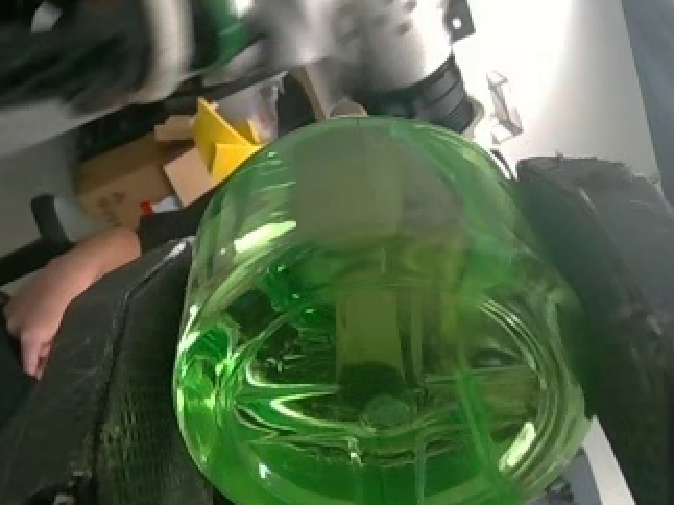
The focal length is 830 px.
Input: distance camera the point at (370, 97)
(in meters) Leave out the unit.
Output: 0.421
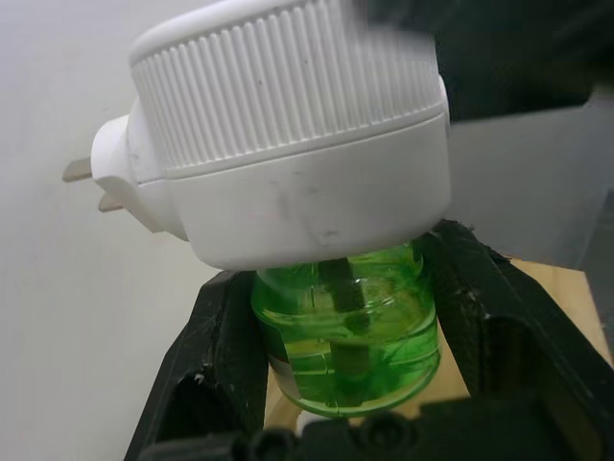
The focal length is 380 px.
Input: distance camera the point at (421, 187)
(in meters) Leave out the unit.
Output: 0.060
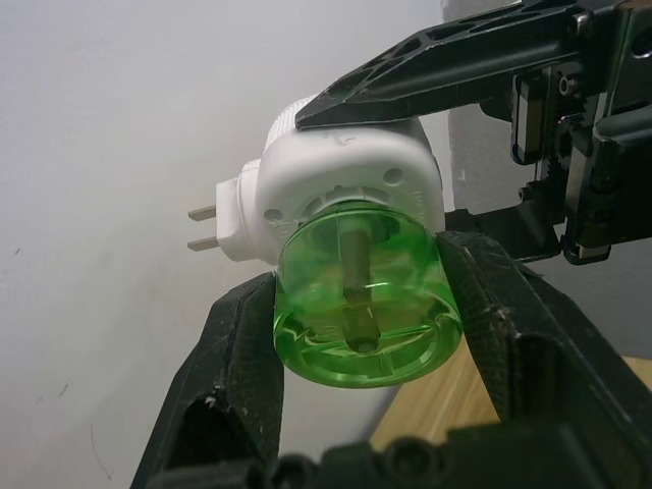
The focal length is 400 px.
Input: distance camera the point at (303, 325)
(in meters) Leave out the unit.
Output: 0.092
